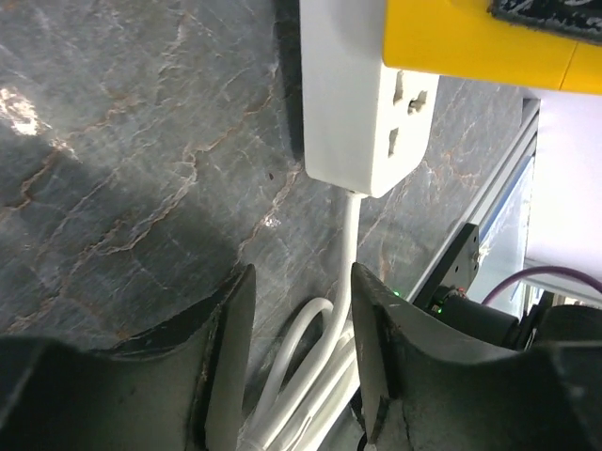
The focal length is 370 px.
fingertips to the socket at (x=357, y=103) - 0.068 m
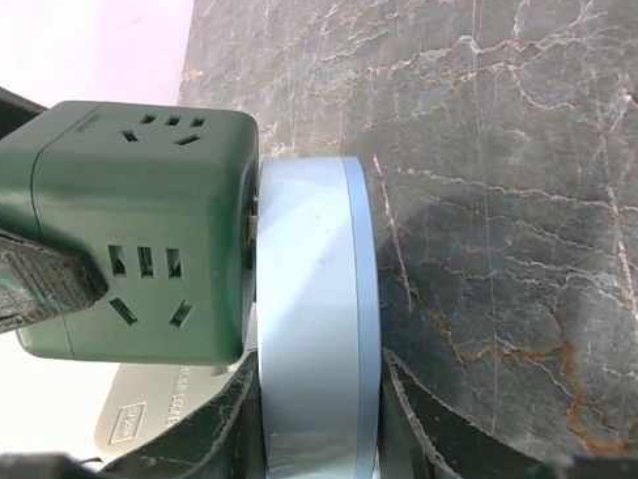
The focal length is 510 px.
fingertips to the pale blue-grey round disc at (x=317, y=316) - 0.038 m
